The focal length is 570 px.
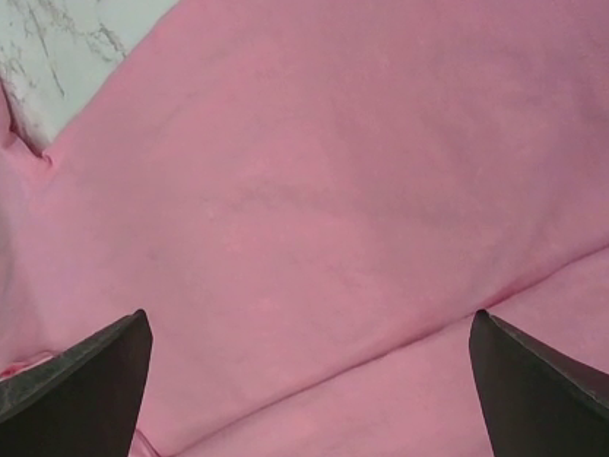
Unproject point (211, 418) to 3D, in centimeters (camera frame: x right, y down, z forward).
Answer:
(-6.6, 13.4, 39.8)

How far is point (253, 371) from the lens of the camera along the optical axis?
1.199 feet

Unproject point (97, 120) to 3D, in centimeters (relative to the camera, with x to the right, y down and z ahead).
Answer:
(-15.5, -8.1, 43.2)

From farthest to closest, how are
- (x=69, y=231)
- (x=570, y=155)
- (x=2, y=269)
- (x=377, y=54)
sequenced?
(x=2, y=269)
(x=69, y=231)
(x=377, y=54)
(x=570, y=155)

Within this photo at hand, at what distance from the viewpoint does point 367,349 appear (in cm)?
30.9

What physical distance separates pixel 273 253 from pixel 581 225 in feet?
0.563

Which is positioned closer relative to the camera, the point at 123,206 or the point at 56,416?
the point at 56,416

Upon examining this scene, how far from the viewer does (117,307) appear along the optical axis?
449 millimetres

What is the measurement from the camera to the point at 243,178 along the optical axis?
34.8cm

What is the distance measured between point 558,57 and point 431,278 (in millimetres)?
113

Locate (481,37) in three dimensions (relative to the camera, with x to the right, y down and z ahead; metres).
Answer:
(0.077, -0.083, 0.250)

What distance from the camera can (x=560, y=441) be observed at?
9.4 cm

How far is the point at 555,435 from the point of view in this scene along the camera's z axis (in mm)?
96

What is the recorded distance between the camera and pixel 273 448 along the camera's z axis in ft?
1.192

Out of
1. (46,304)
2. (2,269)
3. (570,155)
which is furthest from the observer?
(2,269)

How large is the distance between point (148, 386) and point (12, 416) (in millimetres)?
374

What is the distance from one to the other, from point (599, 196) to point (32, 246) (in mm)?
468

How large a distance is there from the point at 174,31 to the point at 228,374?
22.6cm

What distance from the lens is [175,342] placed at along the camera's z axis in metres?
0.410

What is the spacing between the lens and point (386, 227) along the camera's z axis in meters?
0.291

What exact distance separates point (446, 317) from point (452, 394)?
0.040m

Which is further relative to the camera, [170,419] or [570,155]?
[170,419]

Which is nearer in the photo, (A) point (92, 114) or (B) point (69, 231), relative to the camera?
(A) point (92, 114)
